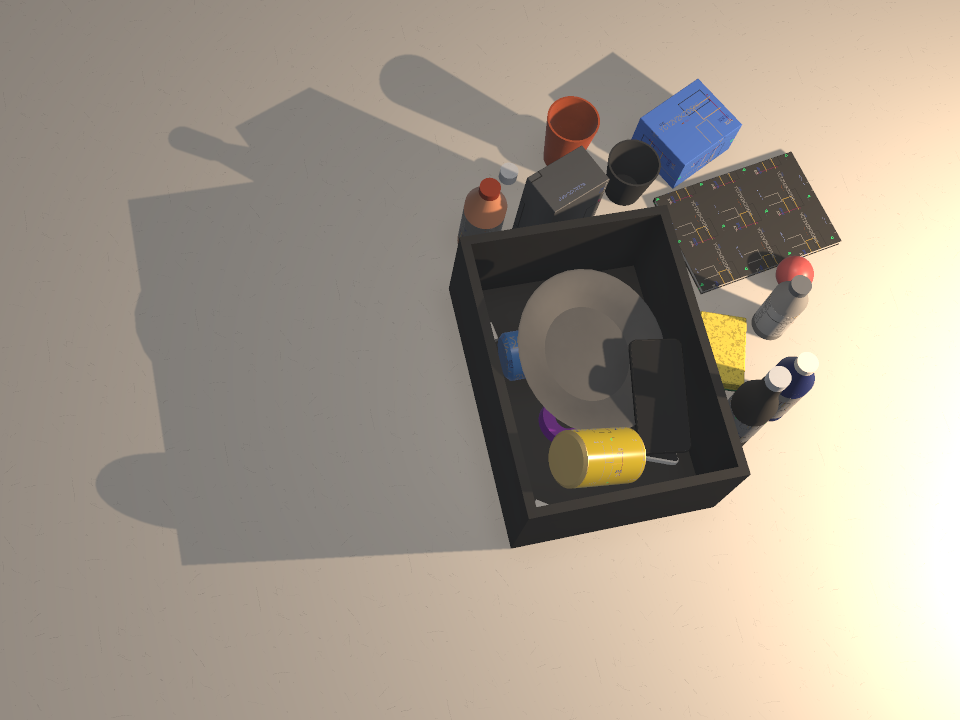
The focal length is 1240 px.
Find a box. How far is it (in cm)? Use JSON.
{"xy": [562, 191], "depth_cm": 174.0}
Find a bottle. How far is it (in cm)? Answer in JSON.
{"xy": [758, 401], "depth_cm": 165.1}
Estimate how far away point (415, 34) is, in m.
2.006
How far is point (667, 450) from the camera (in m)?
1.669
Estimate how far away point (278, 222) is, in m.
1.858
